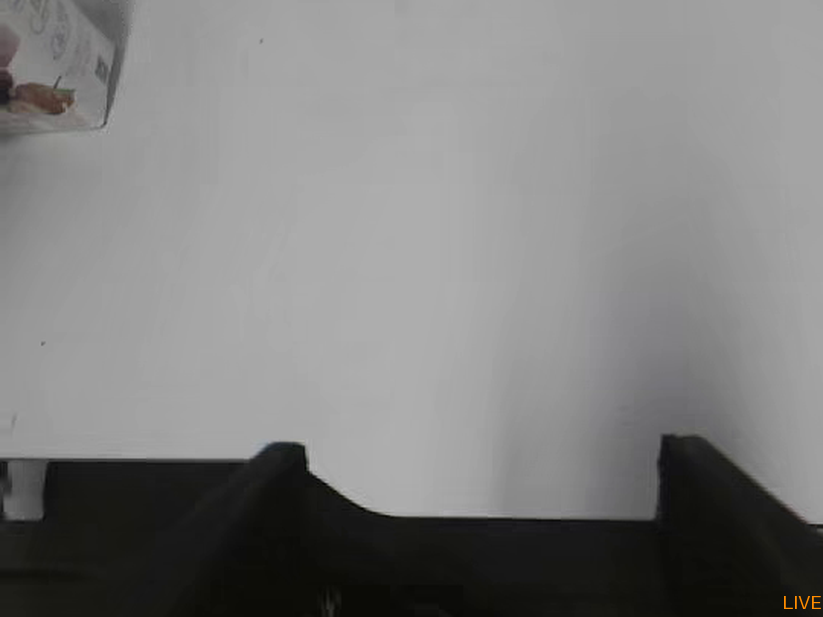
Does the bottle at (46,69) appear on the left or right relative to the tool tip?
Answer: left
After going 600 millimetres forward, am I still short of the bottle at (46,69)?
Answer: no
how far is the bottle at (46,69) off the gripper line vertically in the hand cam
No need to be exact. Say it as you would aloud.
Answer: forty-four millimetres up
